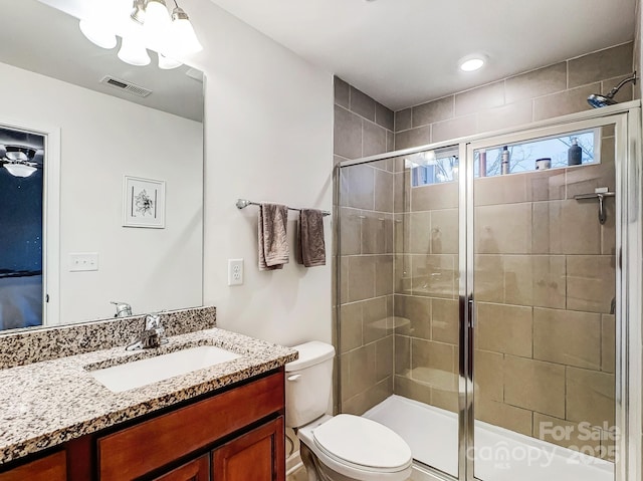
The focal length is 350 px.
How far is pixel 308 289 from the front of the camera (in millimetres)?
2127

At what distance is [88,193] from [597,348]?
8.19 ft

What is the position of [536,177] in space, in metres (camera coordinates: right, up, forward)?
(1.28, 0.38, 2.10)

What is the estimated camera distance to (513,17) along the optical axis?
173 cm

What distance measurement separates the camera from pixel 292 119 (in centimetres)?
203

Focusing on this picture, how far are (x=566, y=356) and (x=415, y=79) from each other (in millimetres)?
1962

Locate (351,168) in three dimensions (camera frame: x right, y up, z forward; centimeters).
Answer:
(20, 48, 236)

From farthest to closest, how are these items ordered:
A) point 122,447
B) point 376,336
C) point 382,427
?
1. point 376,336
2. point 382,427
3. point 122,447

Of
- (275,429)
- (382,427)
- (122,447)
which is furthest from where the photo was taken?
(382,427)

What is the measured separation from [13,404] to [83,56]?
1173mm

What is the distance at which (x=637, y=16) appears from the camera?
158 centimetres

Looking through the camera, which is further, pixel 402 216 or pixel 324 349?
pixel 402 216

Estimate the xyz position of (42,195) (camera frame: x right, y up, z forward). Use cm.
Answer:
(-94, 15, 118)

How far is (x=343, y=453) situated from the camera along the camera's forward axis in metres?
1.51

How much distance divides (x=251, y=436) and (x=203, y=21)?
68.0 inches

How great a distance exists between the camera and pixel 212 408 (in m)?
1.02

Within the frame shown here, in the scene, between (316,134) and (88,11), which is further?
(316,134)

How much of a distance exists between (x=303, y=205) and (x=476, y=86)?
1517 mm

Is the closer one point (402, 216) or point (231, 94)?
point (231, 94)

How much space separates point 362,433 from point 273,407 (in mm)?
670

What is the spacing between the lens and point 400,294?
2588 millimetres

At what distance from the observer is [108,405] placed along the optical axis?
2.73ft

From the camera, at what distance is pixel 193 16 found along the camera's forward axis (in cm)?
157
